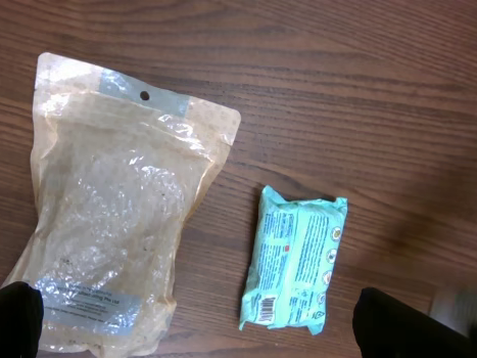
[request] Would pulling the tan pouch at (x=135, y=139) toward the teal packet at (x=300, y=224) mean dragging it to the left in the image?
[reply] no
[request] After the tan pouch at (x=135, y=139) and the small barcode at (x=267, y=311) trade places, the tan pouch at (x=135, y=139) ends up on which side of where it started in the image, left or right?
[reply] right
[request] If the camera image were mistakenly flipped horizontally, would the teal packet at (x=300, y=224) appear to the right or left of the gripper?
[reply] left
